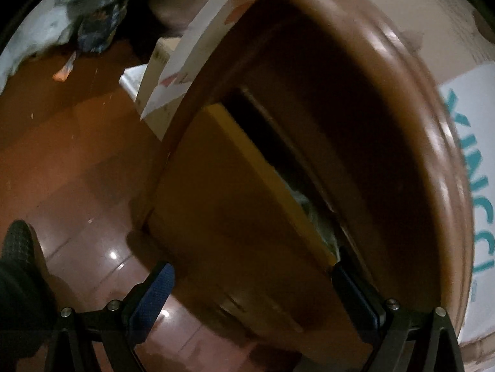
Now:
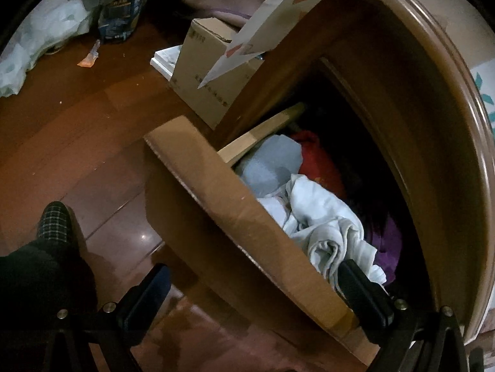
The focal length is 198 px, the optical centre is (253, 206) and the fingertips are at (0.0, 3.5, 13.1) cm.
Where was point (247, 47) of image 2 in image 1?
[183, 75]
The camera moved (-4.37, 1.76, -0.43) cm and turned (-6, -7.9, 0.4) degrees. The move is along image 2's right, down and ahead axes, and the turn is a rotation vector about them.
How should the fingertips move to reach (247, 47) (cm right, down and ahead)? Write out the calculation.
In image 1: (183, 75)
Lens distortion: too large to triangulate
Depth by eye: about 15.9 cm
Right of the camera: about -0.6 cm
Down from the camera: about -16.9 cm
From the fingertips = (right, down, depth) - fingertips = (-0.6, -16.9, 15.9) - (0.0, 3.5, 13.1) = (-0.6, -20.4, 2.8) cm
If I closed now, would that point be between the fingertips? no
